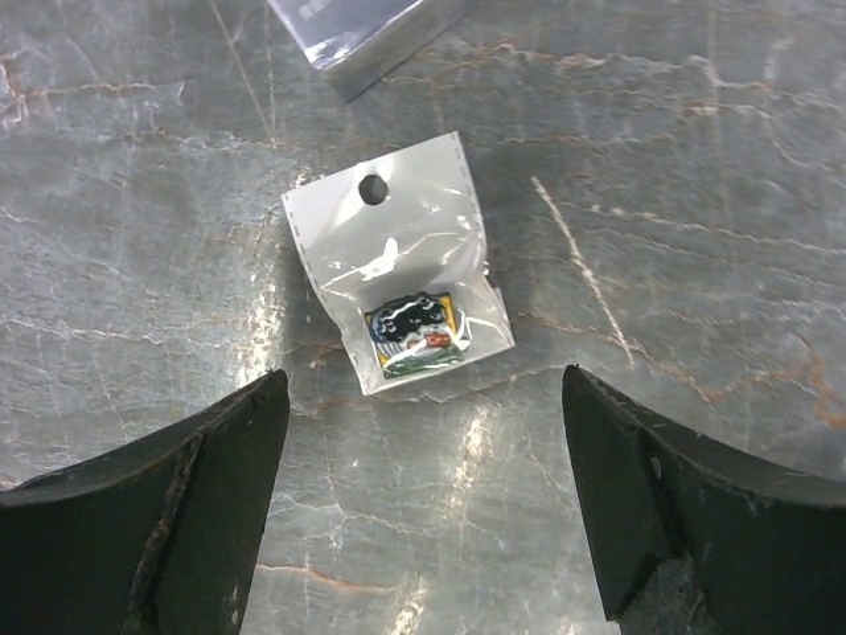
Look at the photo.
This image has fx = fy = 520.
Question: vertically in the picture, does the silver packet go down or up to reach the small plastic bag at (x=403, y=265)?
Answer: Down.

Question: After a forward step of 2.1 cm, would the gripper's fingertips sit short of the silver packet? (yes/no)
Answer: Yes.

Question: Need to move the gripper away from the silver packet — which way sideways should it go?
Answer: Right.

